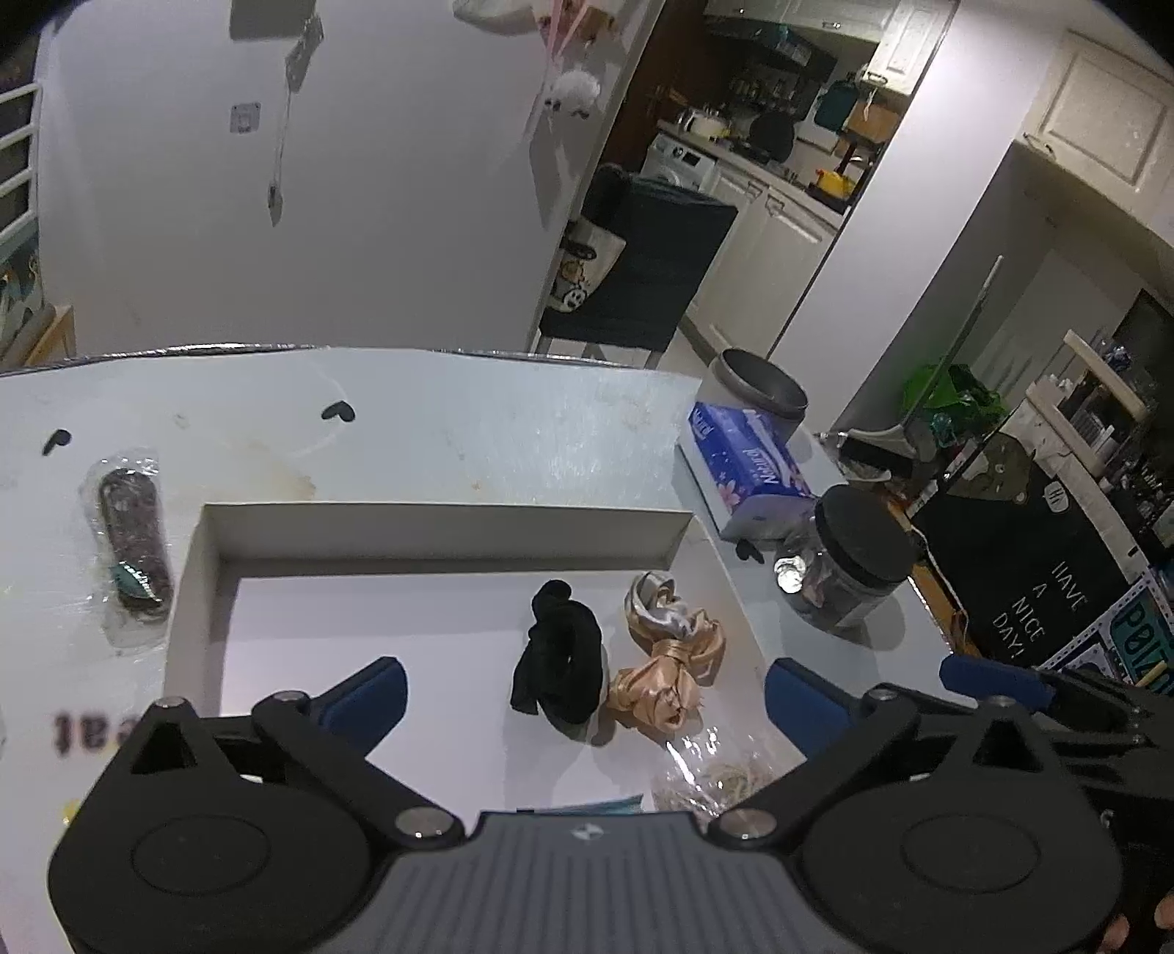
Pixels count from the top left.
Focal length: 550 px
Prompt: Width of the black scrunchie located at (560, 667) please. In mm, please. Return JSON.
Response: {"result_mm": 42}

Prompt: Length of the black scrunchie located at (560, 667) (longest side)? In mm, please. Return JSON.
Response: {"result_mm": 67}

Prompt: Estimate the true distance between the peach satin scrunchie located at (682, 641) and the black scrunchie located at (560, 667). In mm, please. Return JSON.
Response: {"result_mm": 78}

